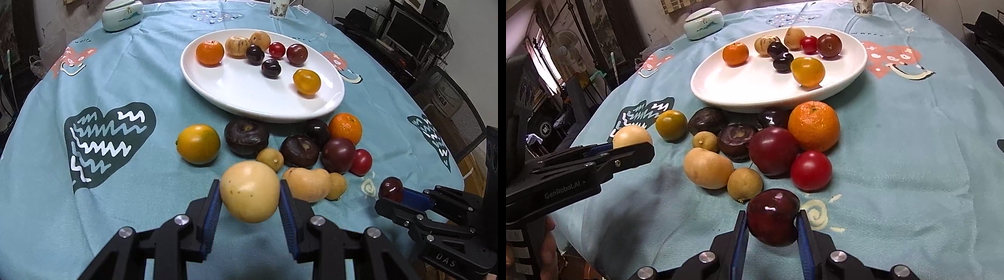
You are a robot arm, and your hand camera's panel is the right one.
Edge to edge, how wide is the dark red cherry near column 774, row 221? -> 2.5 cm
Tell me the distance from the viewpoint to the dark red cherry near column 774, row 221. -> 10.7 cm
